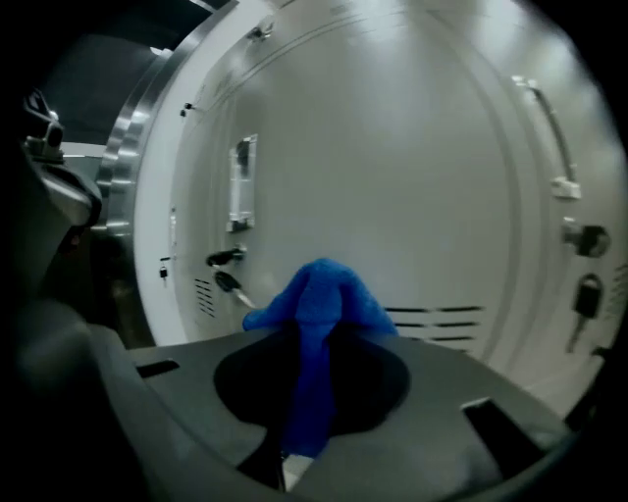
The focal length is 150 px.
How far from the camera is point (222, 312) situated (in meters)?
0.17

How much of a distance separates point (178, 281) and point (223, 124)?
0.35 metres

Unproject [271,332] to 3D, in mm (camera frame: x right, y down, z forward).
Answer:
(-25, 47, 75)

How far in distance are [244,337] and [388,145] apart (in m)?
0.14

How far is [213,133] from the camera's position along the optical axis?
18.0 cm

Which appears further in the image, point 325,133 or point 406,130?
point 325,133

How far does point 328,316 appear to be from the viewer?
85 mm

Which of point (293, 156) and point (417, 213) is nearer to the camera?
point (417, 213)

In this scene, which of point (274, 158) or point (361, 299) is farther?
point (274, 158)

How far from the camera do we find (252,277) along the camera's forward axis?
0.446 feet

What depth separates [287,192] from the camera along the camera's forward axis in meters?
0.11

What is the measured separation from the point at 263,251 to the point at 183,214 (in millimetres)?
253

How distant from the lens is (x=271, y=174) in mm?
119

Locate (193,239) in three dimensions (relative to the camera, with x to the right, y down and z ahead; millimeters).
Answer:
(-204, -15, 208)

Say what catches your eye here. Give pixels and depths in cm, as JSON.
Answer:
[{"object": "blue cloth", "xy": [319, 293], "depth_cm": 8.8}]

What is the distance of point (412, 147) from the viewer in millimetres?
69

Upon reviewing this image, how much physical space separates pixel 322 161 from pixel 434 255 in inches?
3.69

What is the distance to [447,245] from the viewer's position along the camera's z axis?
65 millimetres
